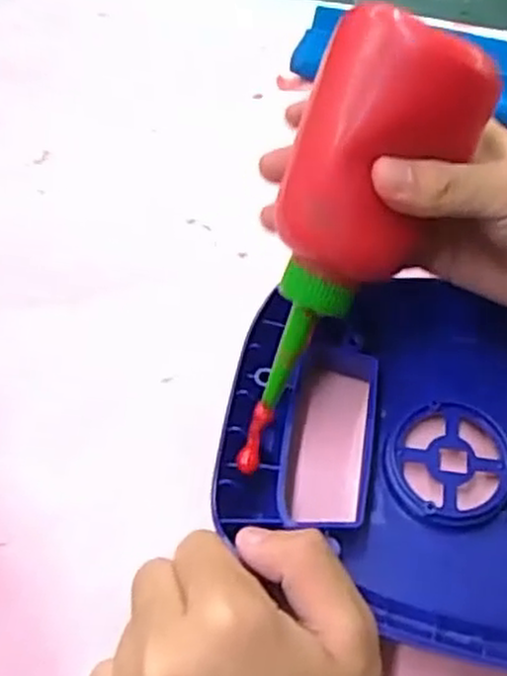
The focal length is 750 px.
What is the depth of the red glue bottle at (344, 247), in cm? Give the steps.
Opposite edges: (453, 34), (237, 466)
Real size ≈ 18.5 cm
Size in pixels = √((453 - 237)² + (466 - 34)²) = 483 px
Depth = focal length × real size / size in pixels = 750 × 18.5 / 483 = 28.7 cm
